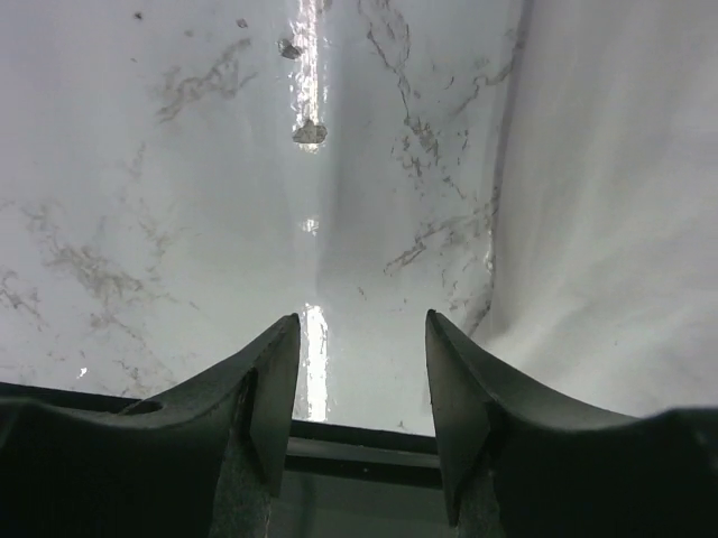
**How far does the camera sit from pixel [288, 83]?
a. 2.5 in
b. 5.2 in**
b.

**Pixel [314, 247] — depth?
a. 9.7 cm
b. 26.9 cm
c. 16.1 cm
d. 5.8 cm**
c.

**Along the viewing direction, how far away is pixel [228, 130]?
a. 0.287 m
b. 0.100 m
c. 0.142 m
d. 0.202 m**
c.

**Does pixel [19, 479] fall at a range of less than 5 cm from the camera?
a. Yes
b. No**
a.

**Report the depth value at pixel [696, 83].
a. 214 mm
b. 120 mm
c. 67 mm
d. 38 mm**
b.

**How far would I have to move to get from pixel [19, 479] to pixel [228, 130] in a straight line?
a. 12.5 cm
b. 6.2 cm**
a.

